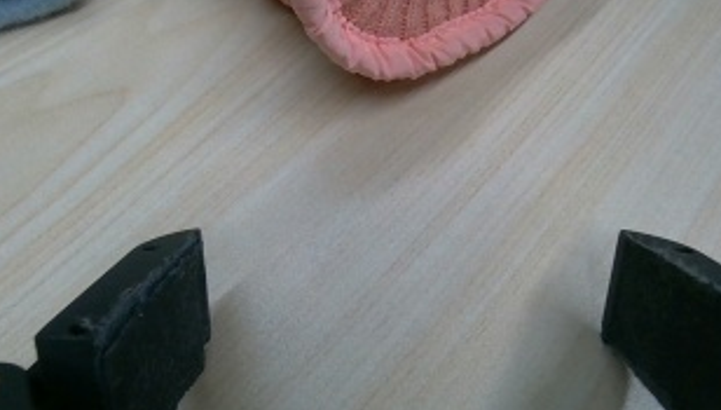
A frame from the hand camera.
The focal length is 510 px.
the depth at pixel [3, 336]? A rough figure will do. 0.10 m
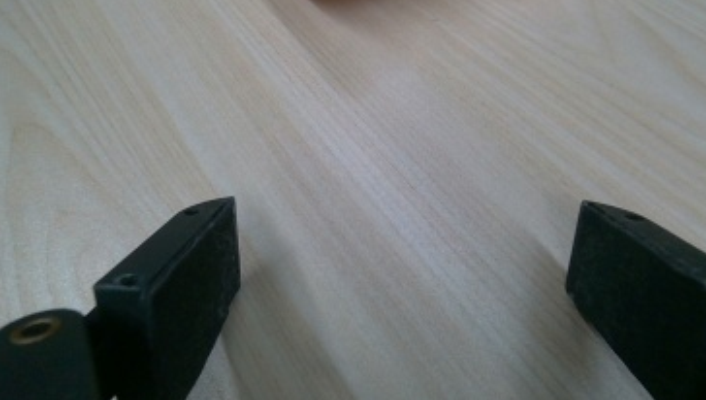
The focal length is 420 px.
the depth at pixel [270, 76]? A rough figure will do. 0.14 m
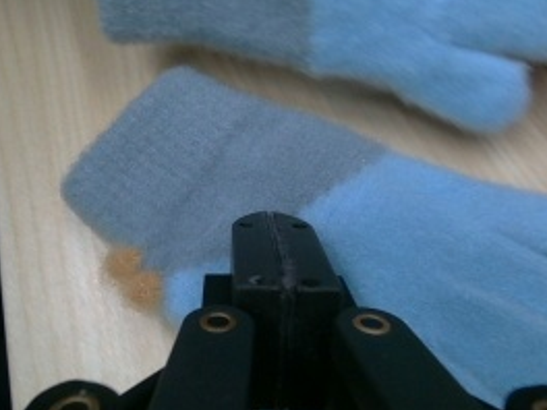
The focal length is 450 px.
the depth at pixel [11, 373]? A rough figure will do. 0.11 m
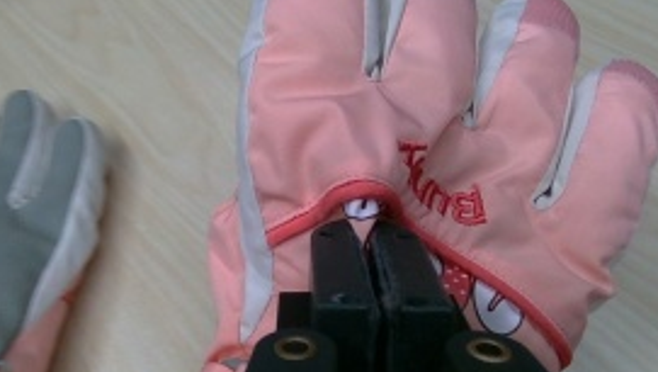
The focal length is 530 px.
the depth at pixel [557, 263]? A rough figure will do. 0.11 m
